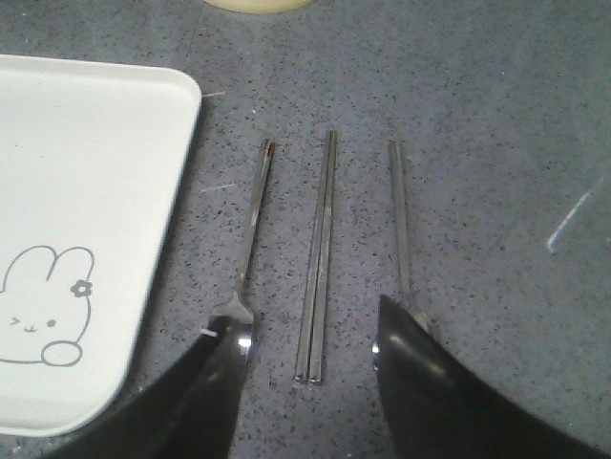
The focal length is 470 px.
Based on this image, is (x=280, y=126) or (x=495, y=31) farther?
(x=495, y=31)

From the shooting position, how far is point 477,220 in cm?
31.3

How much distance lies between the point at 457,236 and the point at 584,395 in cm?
10.9

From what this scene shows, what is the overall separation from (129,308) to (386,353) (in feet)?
0.64

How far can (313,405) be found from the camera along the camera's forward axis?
0.24 m

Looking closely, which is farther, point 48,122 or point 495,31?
point 495,31

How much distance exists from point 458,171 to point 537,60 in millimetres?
164

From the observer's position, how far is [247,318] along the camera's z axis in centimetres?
26.1

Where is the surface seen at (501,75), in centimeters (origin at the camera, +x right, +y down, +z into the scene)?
(17.0, -12.2, 40.5)

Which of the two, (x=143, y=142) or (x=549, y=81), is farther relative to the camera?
(x=549, y=81)

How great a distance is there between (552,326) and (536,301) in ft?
0.05

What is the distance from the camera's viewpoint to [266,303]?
27.1 centimetres

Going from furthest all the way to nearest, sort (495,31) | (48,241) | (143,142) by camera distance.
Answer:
(495,31) > (143,142) > (48,241)

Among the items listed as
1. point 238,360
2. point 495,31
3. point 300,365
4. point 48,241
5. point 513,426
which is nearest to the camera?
point 513,426

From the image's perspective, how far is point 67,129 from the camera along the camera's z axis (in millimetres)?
340

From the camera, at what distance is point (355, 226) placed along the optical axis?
1.001 ft

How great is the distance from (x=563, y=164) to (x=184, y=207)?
0.27 meters

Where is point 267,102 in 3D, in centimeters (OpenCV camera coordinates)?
(-2.7, -9.1, 37.1)

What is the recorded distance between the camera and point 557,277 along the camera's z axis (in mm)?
290

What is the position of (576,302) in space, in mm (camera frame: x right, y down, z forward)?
(162, 50, 281)

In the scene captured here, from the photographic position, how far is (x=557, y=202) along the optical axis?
1.066ft

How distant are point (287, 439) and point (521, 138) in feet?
0.90

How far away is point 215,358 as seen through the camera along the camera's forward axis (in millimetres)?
90
